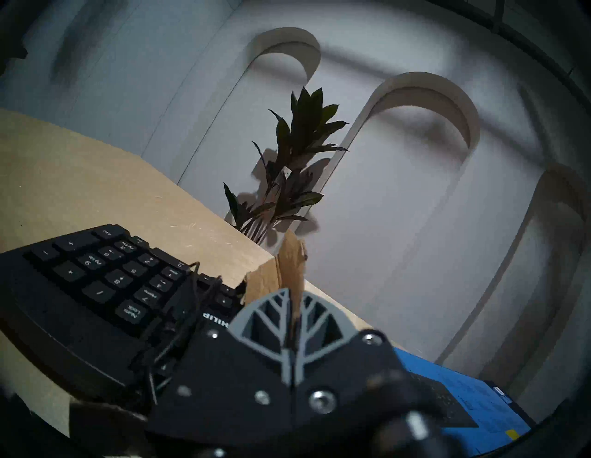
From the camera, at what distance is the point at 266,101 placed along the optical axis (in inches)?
77.20

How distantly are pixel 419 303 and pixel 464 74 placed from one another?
1.641 meters

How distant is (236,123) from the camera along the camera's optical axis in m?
2.038

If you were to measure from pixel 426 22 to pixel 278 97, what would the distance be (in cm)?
140.7

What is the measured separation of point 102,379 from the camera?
0.220ft

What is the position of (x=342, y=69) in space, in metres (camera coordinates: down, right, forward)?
(-1.202, 0.381, 1.581)

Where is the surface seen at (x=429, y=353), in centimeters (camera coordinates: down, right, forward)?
(78.9, 85.9, 126.9)

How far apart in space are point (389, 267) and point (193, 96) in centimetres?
227.0

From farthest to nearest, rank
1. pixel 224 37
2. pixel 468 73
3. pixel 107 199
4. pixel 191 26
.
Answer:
pixel 224 37 → pixel 191 26 → pixel 468 73 → pixel 107 199

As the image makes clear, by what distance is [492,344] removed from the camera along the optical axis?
1.297 meters

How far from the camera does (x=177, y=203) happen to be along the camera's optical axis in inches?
16.00

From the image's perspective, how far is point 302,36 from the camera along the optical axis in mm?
1794

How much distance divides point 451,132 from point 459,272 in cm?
102.2

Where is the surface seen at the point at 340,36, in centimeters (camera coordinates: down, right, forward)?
(-155.6, 39.6, 160.6)

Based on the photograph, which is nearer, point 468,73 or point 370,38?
point 468,73

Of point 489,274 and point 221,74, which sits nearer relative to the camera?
point 489,274

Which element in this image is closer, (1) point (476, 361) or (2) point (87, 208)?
(2) point (87, 208)

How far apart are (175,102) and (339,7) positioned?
1.757 m

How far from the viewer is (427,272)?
1322mm

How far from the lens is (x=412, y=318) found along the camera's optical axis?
4.339 feet

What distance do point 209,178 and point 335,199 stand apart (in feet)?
3.925

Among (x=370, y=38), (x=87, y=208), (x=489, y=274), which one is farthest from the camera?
(x=370, y=38)

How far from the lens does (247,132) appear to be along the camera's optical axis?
1.994 m
